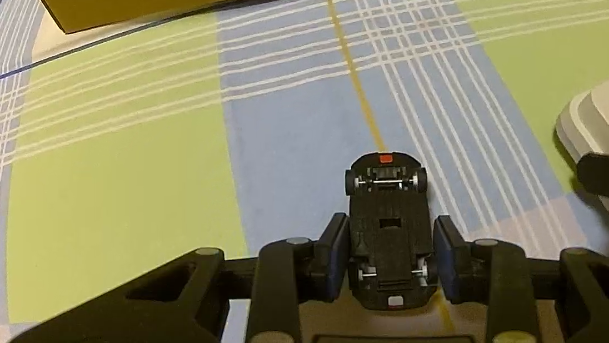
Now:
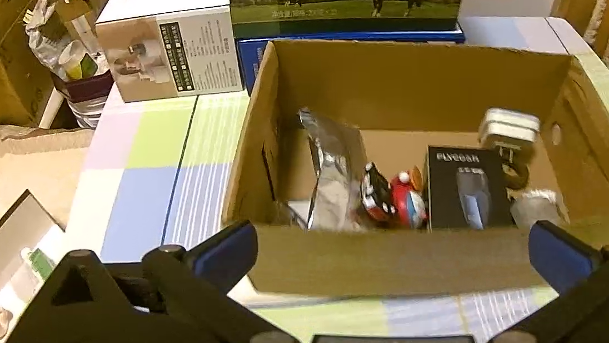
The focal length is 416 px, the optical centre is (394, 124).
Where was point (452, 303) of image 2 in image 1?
[319, 4]
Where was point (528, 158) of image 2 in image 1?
out of view
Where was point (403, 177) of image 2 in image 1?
out of view
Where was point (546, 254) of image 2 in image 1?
on the gripper
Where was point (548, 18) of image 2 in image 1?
out of view
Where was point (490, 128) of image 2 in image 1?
out of view
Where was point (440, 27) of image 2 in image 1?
out of view
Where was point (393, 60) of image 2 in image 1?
out of view
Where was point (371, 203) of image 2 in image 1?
out of view
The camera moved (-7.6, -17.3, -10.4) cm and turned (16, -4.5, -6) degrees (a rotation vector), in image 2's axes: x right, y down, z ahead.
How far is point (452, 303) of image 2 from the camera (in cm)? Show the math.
Same point in image 1: (319, 4)
Lens distortion: too large to triangulate
Depth ≈ 36.0 cm
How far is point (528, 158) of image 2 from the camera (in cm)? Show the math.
Same point in image 1: out of view, so can't triangulate
Depth ≈ 49.0 cm
